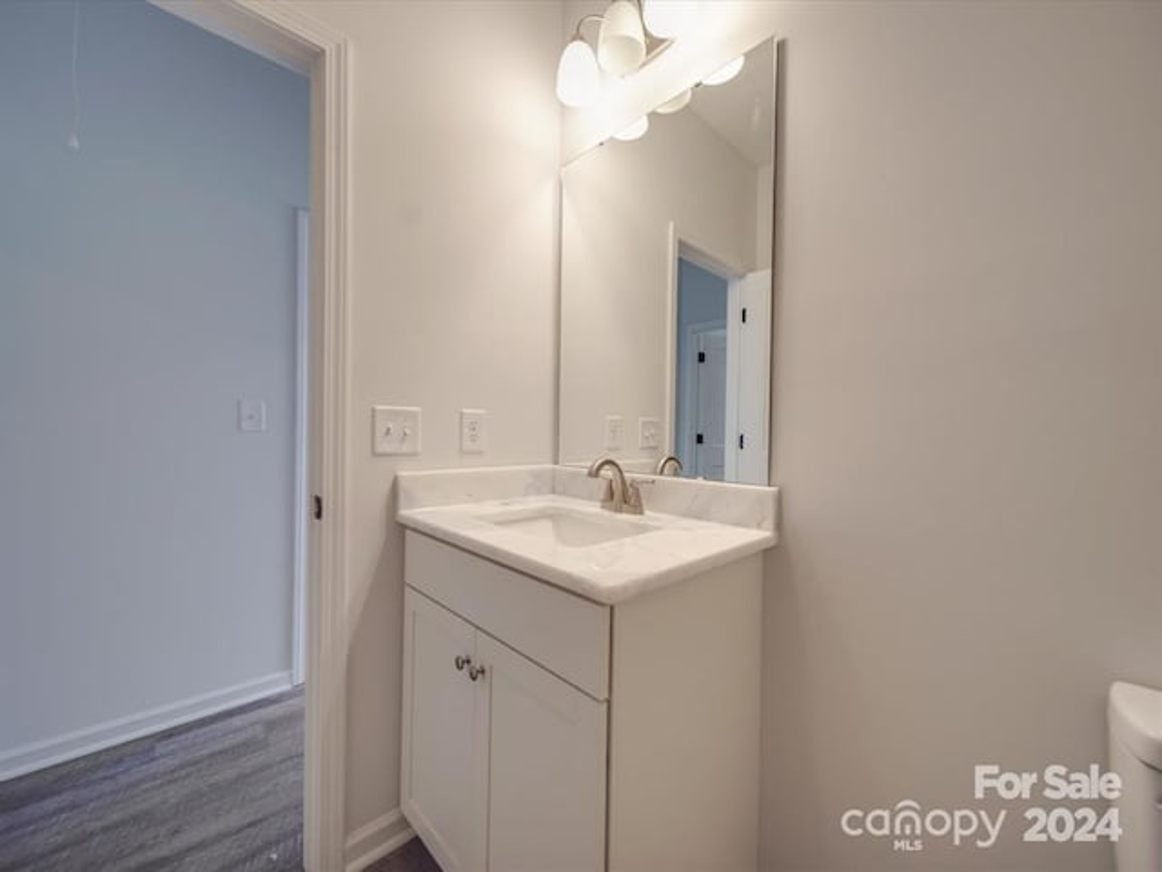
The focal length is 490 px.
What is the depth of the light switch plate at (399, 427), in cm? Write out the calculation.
Edge pixels: (396, 406), (396, 456)
Physical size: about 12.5 cm
Apparent size = 456 - 406 = 50 px
Depth = focal length * physical size / apparent size = 490 * 12.5 / 50 = 122.5 cm
